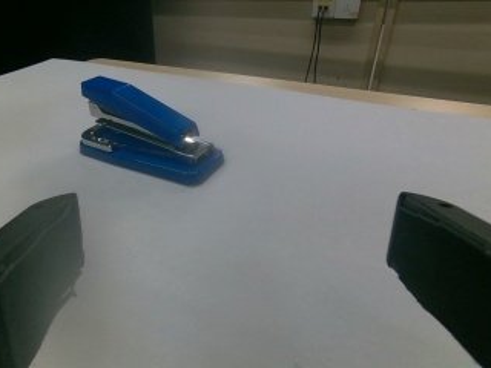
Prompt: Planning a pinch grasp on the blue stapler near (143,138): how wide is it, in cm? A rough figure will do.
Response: Roughly 6 centimetres

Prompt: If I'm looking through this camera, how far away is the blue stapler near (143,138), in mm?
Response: Roughly 278 millimetres

